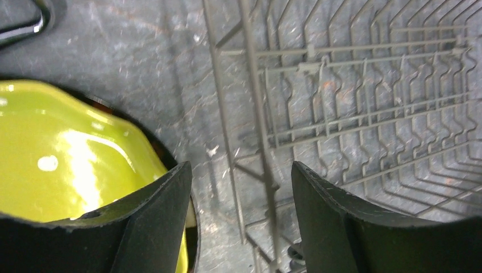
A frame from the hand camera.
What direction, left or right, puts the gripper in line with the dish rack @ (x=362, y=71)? Right.
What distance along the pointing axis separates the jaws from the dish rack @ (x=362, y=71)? Approximately 141 mm.
